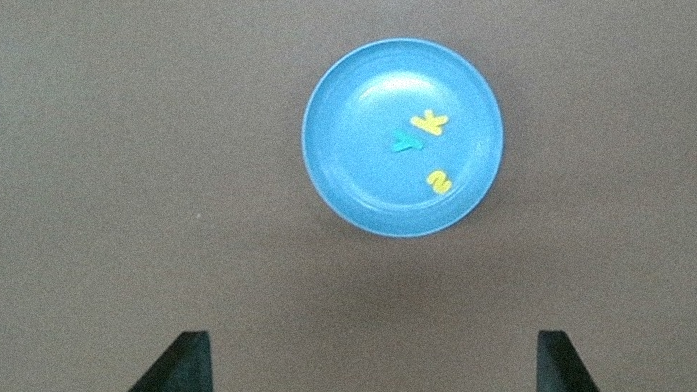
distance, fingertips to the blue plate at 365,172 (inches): 16
